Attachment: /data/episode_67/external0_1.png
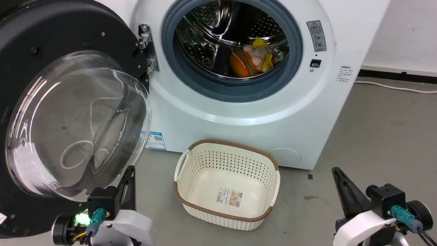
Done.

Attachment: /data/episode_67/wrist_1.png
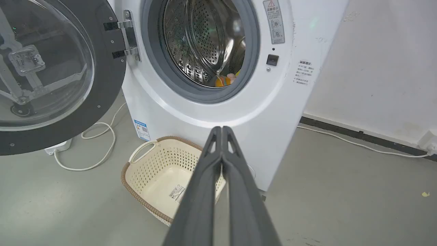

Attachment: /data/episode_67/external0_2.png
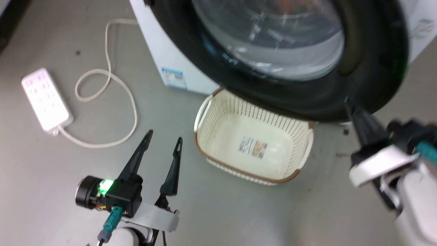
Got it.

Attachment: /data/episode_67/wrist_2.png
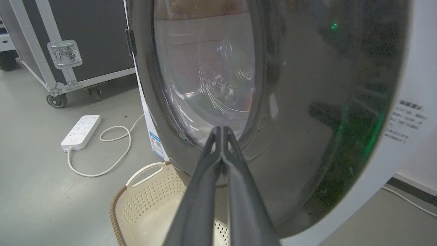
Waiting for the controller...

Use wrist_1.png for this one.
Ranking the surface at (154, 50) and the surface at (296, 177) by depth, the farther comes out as the surface at (296, 177).
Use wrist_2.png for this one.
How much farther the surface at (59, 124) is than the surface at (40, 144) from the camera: 12.6 centimetres.
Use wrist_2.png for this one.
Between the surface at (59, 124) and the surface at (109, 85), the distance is 51.5 centimetres.
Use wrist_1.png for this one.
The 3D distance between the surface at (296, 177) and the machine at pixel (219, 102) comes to 47.9 centimetres.
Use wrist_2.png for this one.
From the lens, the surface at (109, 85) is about 127.1 centimetres away.
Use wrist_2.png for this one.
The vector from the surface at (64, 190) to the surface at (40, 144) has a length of 34.3 centimetres.
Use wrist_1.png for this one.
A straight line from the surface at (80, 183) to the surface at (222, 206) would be 54.5 centimetres long.
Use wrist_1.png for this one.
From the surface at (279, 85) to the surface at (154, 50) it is 37.4 centimetres.
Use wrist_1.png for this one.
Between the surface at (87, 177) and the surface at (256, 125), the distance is 67.7 centimetres.
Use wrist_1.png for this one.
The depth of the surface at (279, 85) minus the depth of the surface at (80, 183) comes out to -24.8 centimetres.
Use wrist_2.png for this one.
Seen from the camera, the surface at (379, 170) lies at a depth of 20.6 centimetres.
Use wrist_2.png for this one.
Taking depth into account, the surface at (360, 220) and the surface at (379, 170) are 51.6 centimetres apart.
